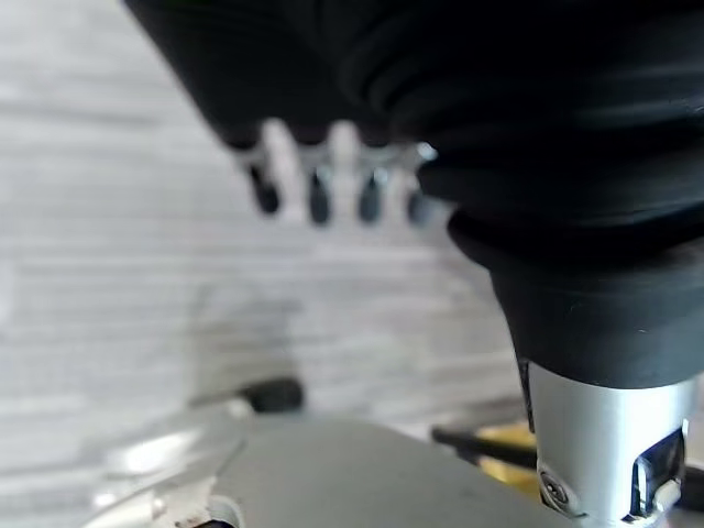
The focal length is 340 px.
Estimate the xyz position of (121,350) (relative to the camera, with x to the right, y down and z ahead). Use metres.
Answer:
(-0.334, 0.093, 0.485)

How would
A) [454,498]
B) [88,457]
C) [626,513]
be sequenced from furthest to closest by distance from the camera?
[88,457], [454,498], [626,513]

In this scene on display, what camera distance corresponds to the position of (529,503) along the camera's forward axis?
13.6 cm

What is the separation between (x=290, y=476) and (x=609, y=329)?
143 mm

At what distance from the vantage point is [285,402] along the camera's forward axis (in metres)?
0.53

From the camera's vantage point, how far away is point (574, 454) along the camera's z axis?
0.349 ft

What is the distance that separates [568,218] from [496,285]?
1.22 inches

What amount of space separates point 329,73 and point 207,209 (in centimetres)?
55.5

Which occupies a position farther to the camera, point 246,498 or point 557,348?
point 246,498

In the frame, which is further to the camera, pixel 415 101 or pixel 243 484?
pixel 243 484

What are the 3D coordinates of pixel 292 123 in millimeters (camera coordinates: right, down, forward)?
(-21, -50, 107)

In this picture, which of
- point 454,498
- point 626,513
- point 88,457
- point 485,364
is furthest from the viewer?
point 485,364

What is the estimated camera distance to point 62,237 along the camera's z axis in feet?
1.68

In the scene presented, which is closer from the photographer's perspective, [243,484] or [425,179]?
[425,179]

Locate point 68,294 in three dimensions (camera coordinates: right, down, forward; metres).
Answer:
(-0.411, 0.015, 0.488)

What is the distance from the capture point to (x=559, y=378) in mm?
98

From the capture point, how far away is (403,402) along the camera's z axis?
597 millimetres

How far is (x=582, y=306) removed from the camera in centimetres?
7.8

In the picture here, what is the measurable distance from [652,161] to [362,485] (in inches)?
5.84

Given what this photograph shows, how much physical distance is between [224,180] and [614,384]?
0.65m

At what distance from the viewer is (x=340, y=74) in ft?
0.27

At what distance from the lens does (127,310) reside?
504mm

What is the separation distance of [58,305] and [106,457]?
0.713 ft
